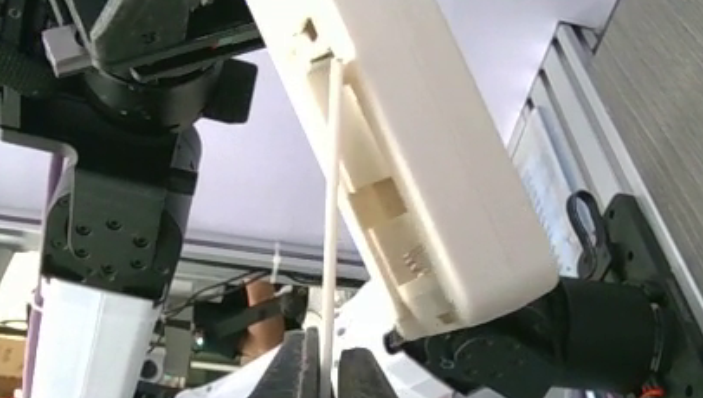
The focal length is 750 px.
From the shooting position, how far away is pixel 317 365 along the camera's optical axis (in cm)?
12.2

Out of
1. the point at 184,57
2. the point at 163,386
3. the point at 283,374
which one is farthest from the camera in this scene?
the point at 163,386

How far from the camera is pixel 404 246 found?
131 mm

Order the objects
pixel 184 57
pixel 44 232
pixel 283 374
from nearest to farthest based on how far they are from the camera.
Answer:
1. pixel 283 374
2. pixel 184 57
3. pixel 44 232

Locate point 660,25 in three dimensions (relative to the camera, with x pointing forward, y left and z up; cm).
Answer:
(47.9, -19.3, 10.8)

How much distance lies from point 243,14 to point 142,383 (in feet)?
1.153

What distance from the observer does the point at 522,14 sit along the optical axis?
638 mm

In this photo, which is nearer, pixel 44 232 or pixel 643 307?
pixel 44 232

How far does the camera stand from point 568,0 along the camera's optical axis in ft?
2.067

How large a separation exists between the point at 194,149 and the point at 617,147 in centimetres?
29.7

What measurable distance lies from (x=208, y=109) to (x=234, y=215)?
0.443 m

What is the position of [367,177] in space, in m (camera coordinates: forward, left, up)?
(0.136, -0.003, 0.004)

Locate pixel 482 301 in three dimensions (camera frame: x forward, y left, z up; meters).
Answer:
(0.117, -0.020, -0.016)

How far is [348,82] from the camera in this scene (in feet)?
0.416

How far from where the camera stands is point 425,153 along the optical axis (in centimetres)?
12.0

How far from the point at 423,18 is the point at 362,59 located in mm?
12

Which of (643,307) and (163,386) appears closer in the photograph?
(643,307)

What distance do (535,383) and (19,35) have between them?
281 millimetres

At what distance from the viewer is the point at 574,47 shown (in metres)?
0.612

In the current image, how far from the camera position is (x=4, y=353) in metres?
3.906

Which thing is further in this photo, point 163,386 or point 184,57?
point 163,386

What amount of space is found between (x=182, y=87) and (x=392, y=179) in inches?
6.26

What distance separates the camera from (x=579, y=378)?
1.267ft
